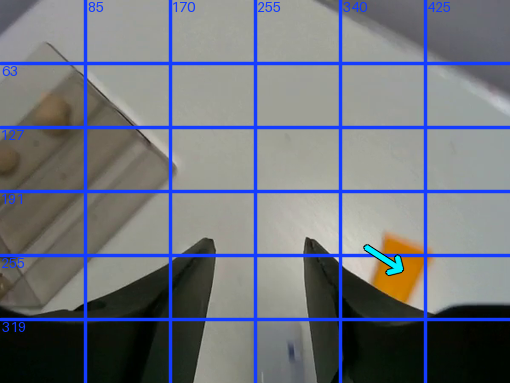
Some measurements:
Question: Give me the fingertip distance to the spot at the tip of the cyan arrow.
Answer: 202 mm

